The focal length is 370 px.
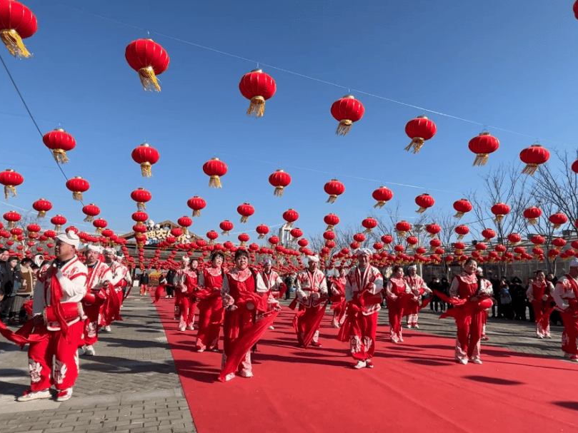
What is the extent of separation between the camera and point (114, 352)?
6.25m

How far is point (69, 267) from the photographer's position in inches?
151

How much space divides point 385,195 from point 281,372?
6.88 metres

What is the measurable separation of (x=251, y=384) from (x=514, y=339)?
7195 millimetres

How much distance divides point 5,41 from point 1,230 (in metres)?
18.4

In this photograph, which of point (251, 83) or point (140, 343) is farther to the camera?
point (140, 343)

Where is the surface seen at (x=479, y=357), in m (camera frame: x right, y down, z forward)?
(3.16, 2.34, 6.10)

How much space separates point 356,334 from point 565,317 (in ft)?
13.3

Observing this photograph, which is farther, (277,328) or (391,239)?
(391,239)

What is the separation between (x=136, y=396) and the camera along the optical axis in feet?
12.9

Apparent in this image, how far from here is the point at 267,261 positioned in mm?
6357

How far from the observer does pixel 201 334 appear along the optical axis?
671cm

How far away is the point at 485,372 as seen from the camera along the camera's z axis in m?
5.26

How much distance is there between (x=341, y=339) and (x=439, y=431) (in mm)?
2618

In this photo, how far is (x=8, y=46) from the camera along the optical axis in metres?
4.19

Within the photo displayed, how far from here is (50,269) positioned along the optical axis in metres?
3.86

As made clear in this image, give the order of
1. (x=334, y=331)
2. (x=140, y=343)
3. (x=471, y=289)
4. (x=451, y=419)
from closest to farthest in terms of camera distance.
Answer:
1. (x=451, y=419)
2. (x=471, y=289)
3. (x=140, y=343)
4. (x=334, y=331)

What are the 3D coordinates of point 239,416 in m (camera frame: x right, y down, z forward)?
(-0.45, 1.83, 3.40)

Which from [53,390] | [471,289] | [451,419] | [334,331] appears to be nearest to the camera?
[451,419]

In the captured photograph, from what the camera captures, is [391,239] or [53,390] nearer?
[53,390]

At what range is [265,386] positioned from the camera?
4363 millimetres

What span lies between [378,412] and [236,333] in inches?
83.4

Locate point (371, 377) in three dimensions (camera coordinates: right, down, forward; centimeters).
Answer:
(108, 212, 486)
